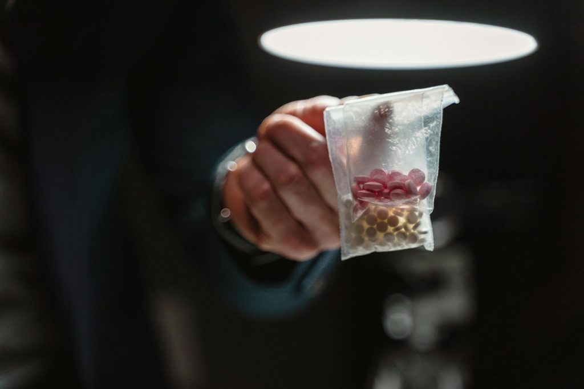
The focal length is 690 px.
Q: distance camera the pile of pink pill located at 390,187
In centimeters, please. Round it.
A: 38cm.
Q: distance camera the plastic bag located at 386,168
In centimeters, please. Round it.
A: 39cm.
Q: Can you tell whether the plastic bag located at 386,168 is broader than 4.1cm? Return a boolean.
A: True
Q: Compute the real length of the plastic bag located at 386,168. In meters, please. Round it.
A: 0.09m.
